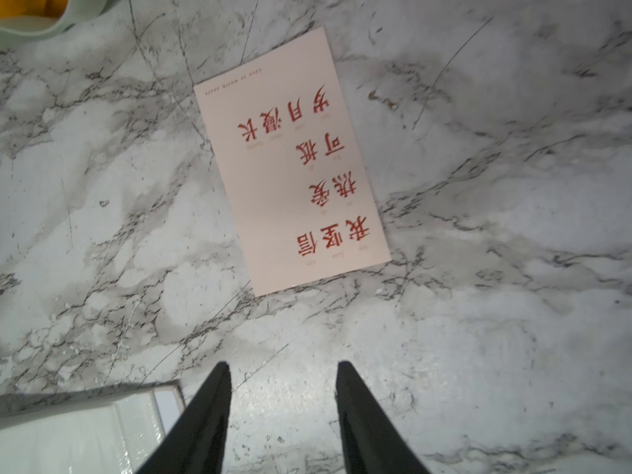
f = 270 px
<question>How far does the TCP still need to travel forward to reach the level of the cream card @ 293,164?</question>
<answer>11.7 centimetres</answer>
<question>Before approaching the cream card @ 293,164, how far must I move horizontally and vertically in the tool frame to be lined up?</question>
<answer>right: 0.4 centimetres and up: 4.4 centimetres</answer>
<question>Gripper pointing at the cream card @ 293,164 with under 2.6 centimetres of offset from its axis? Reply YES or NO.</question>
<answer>NO</answer>
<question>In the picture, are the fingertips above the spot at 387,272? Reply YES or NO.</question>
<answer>NO</answer>
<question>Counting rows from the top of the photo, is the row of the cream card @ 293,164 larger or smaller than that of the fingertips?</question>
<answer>smaller</answer>
